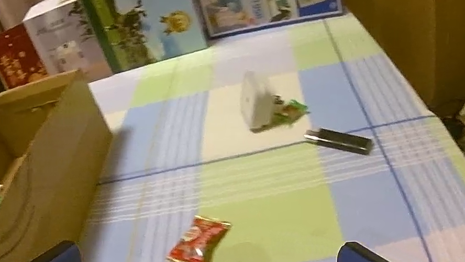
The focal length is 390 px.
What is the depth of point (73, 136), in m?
0.489
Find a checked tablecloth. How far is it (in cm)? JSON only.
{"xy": [263, 186], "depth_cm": 45.2}
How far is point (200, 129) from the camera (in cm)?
57.1
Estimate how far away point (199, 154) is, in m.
0.527
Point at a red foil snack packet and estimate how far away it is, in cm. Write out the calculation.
Location: (199, 242)
Opposite edges: (183, 234), (214, 251)
Apparent size = √((214 − 183)² + (251 − 234)²) = 35 px
Actual size ≈ 3.6 cm
Depth = focal length × actual size / apparent size = 390 × 3.6 / 35 = 40.1 cm
